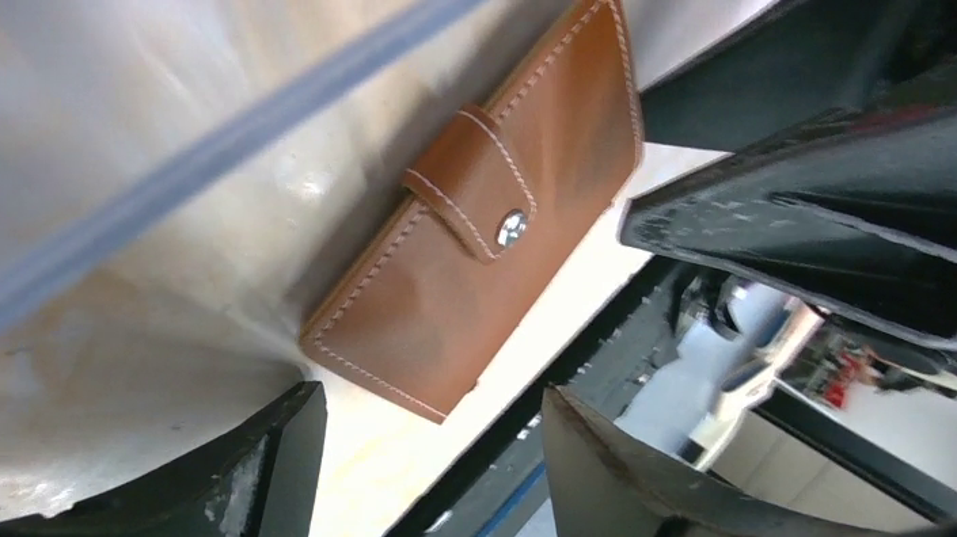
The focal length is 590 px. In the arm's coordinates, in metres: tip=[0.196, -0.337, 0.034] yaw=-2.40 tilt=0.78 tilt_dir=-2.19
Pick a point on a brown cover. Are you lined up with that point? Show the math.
Brown cover: at (536, 155)
Spot straight below the gripper: (405, 383)
Error right in the image ≈ 0.041 m
Error up in the image ≈ 0.052 m
Image right, in the arm's axes = (cos(yaw), sin(yaw)) = (cos(-2.40), sin(-2.40)) = (-0.737, -0.675)
Image up, in the arm's axes = (-sin(yaw), cos(yaw)) = (0.675, -0.737)
Move = error right * image right + error up * image up = 0.041 * (-0.737, -0.675) + 0.052 * (0.675, -0.737) = (0.005, -0.066) m
Target = tip + move = (0.196, -0.337) + (0.005, -0.066) = (0.201, -0.403) m
Distance to move = sqrt(0.005^2 + (-0.066)^2) = 0.066 m
Lined up (within 0.02 m)? 0.066 >= 0.02, so no
